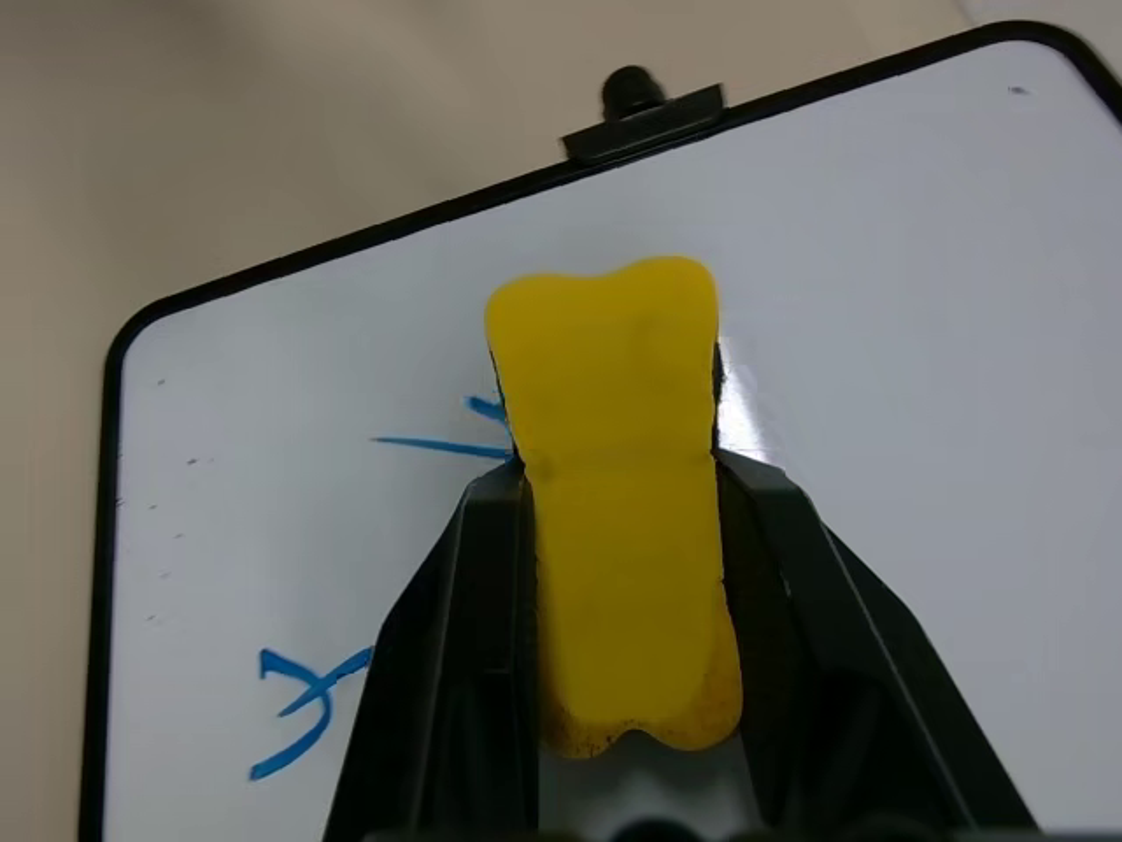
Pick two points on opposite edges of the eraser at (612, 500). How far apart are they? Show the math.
Physical size ≈ 6.1 cm
Endpoints: (598, 273), (628, 730)
Apparent size = √((628 − 598)² + (730 − 273)²) = 458 px
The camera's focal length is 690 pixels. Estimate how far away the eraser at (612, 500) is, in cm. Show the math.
Depth = focal length × physical size / apparent size = 690 × 6.1 / 458 = 9.2 cm
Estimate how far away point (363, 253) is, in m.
0.144
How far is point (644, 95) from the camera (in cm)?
13.9
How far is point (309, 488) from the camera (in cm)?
12.9
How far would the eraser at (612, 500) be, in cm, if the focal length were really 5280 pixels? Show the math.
Depth = focal length × physical size / apparent size = 5280 × 6.1 / 458 = 70.3 cm
